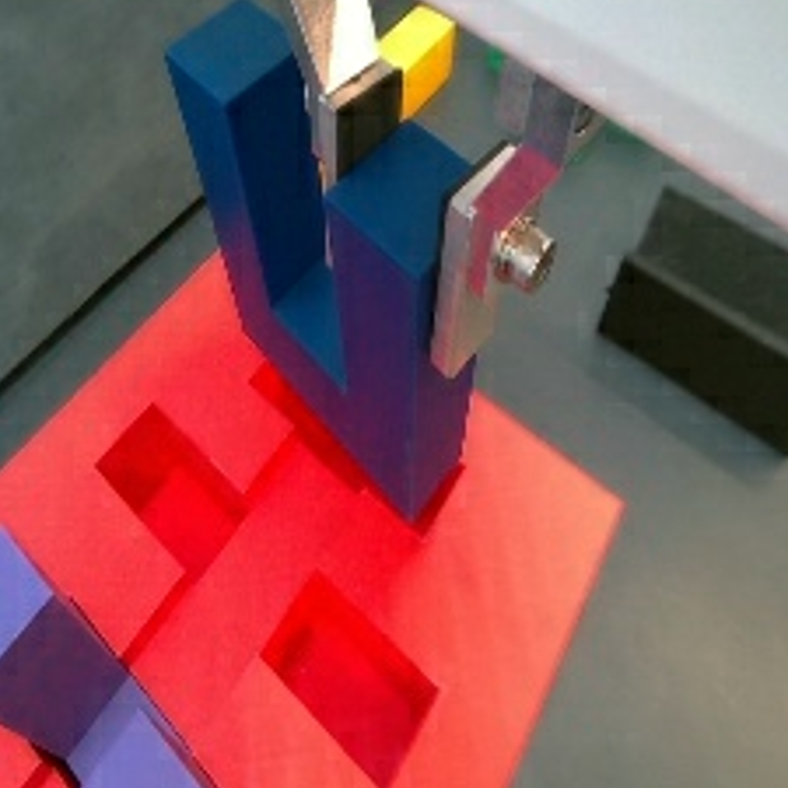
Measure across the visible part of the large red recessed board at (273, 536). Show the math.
True size ≈ 22.9 cm
Edge pixels: (84, 385), (527, 741)
Apparent size = √((527 - 84)² + (741 - 385)²) = 568 px
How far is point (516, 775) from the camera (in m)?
0.239
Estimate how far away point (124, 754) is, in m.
0.144
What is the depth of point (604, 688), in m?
0.255
